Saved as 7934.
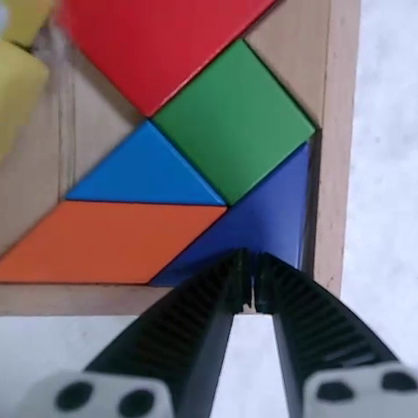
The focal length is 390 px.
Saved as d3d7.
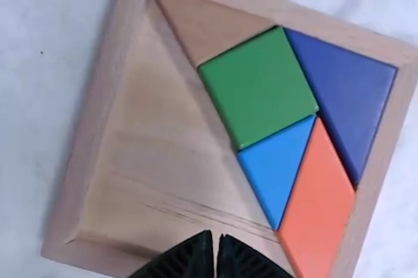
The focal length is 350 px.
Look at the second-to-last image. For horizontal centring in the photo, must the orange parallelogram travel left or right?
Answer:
right
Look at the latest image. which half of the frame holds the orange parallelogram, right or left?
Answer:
right
